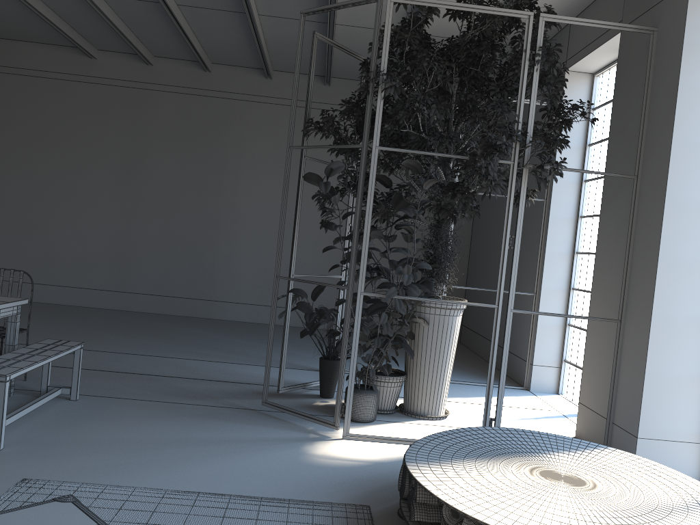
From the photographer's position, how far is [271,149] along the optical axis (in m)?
10.4

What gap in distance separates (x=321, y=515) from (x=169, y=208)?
7.90 m

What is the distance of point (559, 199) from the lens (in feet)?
23.2

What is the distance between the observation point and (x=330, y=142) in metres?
10.4

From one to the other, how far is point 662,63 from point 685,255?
1458 millimetres

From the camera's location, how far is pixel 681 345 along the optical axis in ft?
14.4

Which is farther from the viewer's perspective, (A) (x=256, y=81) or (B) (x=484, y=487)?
(A) (x=256, y=81)

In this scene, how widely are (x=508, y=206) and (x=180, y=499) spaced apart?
309cm

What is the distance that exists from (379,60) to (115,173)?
15.7ft

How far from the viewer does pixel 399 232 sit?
34.5 ft

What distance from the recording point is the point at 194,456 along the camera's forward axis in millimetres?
4008

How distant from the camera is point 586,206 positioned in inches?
274

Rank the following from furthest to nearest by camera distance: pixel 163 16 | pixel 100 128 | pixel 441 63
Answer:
pixel 100 128
pixel 163 16
pixel 441 63

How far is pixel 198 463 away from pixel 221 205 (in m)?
6.95

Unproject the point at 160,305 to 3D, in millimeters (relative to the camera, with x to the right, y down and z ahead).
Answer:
(-3227, 730, 10351)

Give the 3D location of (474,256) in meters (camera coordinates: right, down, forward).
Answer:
(2.10, -0.11, 10.28)

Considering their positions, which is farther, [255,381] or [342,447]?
[255,381]

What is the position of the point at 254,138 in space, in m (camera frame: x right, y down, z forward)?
(-1.63, -2.12, 10.34)

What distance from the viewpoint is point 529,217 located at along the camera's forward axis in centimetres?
774

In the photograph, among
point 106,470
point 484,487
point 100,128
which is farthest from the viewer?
point 100,128

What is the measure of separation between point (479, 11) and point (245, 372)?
4.26 m

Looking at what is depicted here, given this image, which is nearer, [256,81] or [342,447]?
[342,447]

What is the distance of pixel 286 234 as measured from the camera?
10423 mm
